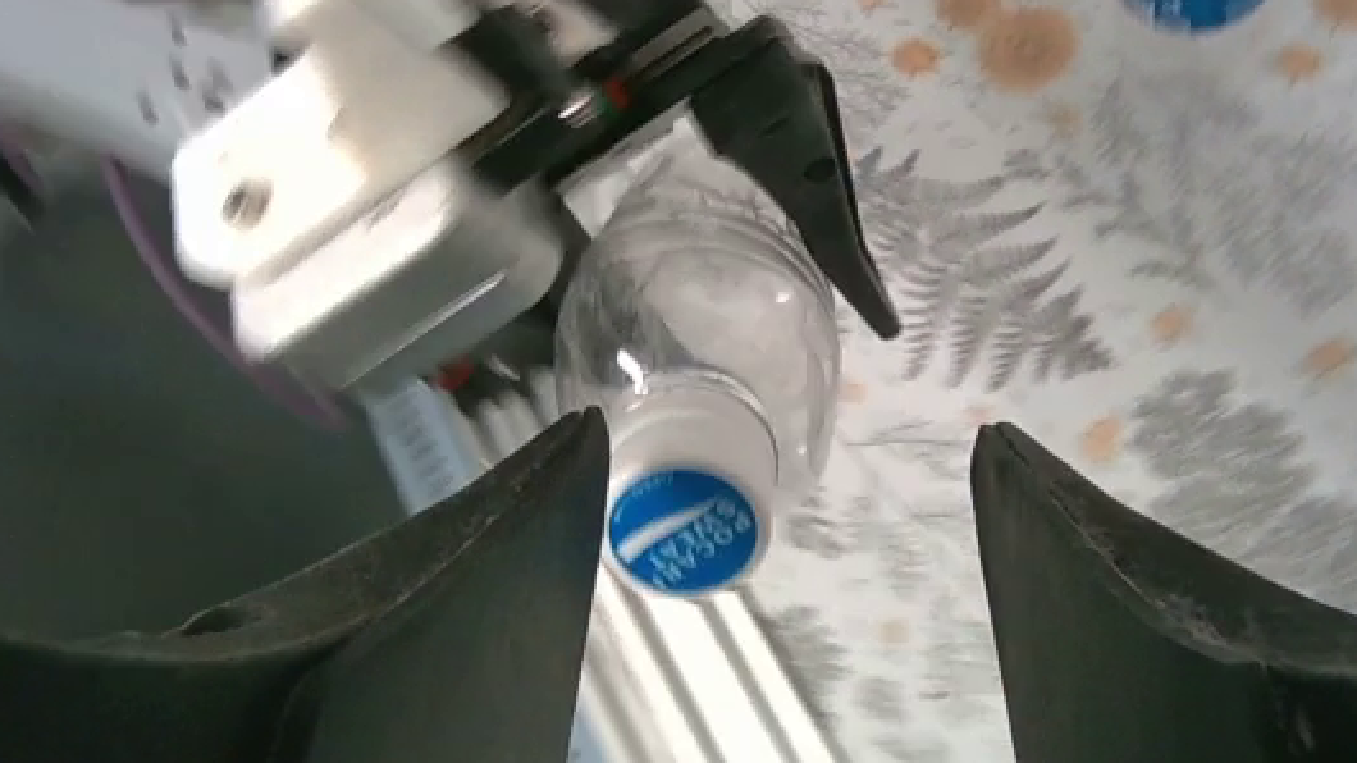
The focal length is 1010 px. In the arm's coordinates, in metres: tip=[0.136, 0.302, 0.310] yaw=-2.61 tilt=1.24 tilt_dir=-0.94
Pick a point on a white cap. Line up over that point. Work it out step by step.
White cap: at (697, 459)
Going straight down, the gripper lands at: (997, 595)
Error right in the picture ≈ -0.018 m
Error up in the picture ≈ -0.001 m
Picture right, in the arm's axes = (cos(yaw), sin(yaw)) = (cos(-2.61), sin(-2.61)) = (-0.862, -0.507)
Picture up, in the arm's axes = (-sin(yaw), cos(yaw)) = (0.507, -0.862)
Move = error right × picture right + error up × picture up = -0.018 × (-0.862, -0.507) + (-0.001) × (0.507, -0.862) = (0.015, 0.010) m
Target = tip + move = (0.136, 0.302) + (0.015, 0.010) = (0.151, 0.312) m
Distance to move = √(0.015² + 0.010²) = 0.018 m
Lined up to begin with (within 0.02 m)? 0.018 < 0.02, so yes
